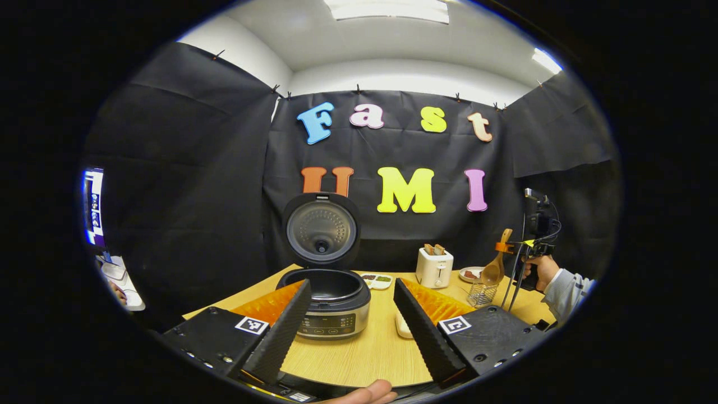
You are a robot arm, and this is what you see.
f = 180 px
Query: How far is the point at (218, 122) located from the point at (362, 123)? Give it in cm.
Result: 90.8 centimeters
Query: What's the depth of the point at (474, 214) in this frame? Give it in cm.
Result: 95.4 centimeters
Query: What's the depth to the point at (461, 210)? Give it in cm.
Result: 96.0 centimeters
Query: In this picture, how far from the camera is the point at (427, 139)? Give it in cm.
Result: 103.9 centimeters
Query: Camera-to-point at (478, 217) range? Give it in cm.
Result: 95.5 centimeters
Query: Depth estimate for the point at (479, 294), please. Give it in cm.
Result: 39.6 centimeters
